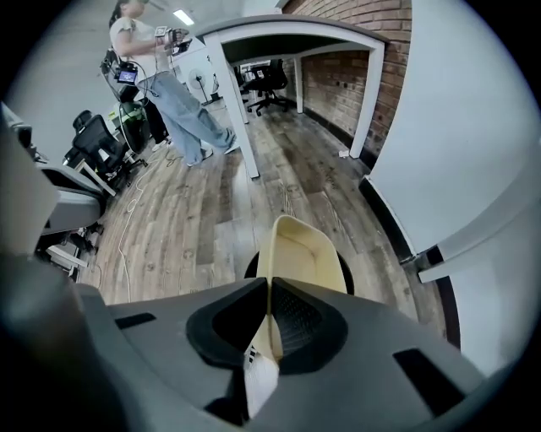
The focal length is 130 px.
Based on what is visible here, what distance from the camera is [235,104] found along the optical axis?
42.3 cm

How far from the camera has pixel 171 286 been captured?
48.6cm

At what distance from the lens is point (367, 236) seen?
472 mm

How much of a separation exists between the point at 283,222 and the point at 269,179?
0.63 metres

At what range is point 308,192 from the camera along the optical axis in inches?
25.53

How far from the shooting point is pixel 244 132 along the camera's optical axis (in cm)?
53.5

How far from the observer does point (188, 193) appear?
821 millimetres

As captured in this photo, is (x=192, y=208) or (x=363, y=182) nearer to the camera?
(x=363, y=182)

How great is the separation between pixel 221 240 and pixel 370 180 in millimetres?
781

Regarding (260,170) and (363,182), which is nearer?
(363,182)

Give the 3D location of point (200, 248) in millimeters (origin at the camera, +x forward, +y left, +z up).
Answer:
(576, 326, -171)

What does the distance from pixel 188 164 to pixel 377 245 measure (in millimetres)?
1457

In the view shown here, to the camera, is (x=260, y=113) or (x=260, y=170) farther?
(x=260, y=113)

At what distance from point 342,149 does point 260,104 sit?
1439 millimetres

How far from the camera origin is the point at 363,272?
1.322 feet

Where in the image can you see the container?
(300, 252)

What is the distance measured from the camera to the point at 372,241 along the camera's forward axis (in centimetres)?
45.6

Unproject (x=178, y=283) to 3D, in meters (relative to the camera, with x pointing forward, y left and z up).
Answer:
(0.491, 0.420, -0.335)
